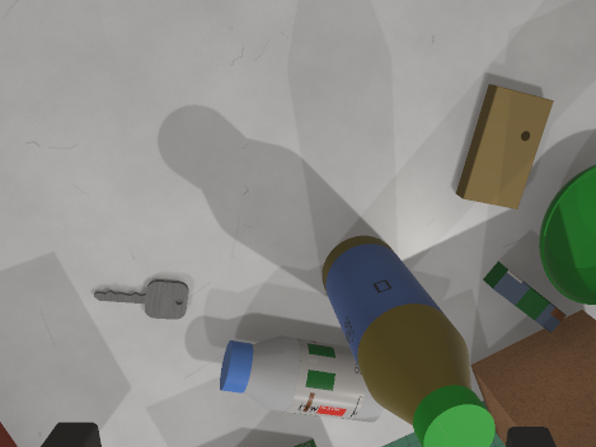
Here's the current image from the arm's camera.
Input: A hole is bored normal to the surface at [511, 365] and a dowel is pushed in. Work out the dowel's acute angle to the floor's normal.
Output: roughly 90 deg
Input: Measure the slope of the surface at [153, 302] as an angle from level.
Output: roughly 0 deg
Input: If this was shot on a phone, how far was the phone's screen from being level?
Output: roughly 20 deg
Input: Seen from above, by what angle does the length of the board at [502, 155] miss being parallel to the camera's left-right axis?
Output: roughly 78 deg
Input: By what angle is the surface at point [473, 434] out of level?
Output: roughly 0 deg
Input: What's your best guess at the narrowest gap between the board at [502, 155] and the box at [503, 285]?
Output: roughly 4cm
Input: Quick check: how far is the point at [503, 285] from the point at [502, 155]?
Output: roughly 9cm
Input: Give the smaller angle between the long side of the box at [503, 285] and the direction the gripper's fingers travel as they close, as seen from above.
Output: roughly 39 deg
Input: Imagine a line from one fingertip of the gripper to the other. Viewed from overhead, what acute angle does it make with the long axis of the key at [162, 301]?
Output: roughly 11 deg
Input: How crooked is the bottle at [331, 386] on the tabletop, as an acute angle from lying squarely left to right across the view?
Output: roughly 16 deg
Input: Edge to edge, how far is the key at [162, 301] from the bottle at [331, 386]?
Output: roughly 3cm
